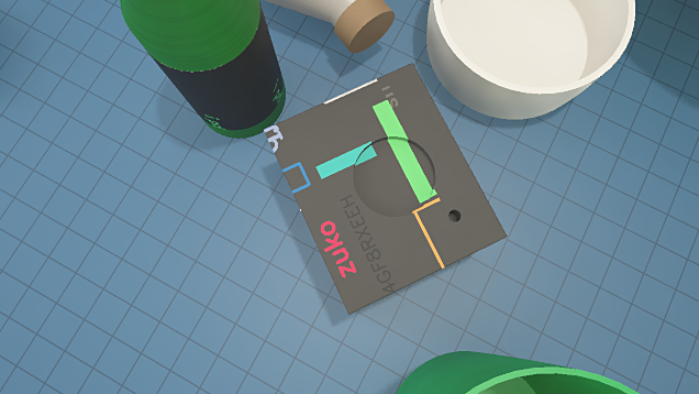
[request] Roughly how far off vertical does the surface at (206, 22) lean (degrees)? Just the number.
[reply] 23
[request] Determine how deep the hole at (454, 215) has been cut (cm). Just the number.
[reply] 1.0
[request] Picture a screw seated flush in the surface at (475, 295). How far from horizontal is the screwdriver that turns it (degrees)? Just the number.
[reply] 90
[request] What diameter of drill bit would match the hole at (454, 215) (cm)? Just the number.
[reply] 0.5
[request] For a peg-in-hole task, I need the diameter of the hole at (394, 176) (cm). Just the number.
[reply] 3.7
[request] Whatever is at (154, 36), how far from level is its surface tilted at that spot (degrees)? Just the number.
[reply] 67
